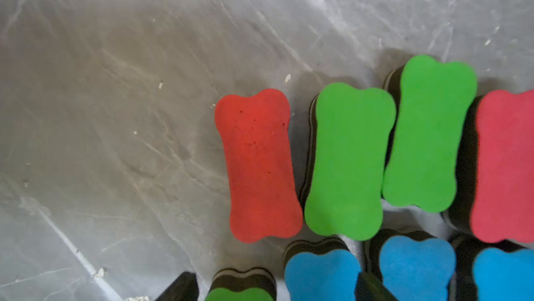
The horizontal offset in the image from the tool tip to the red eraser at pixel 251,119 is 1.1 centimetres to the left.
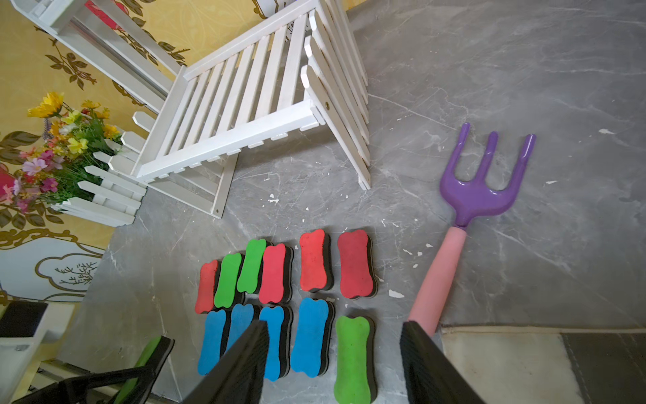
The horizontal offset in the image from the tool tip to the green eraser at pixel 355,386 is 2.3 centimetres to the right.
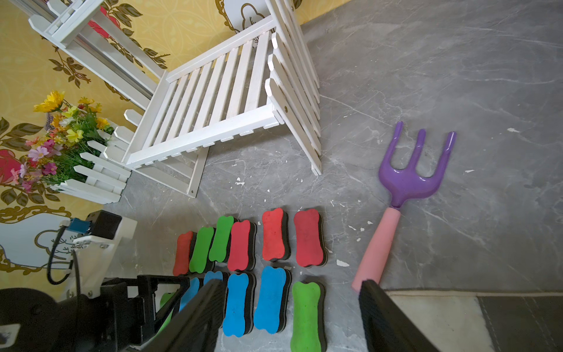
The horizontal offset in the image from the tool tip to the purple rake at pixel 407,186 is 15.0 centimetres to the right.
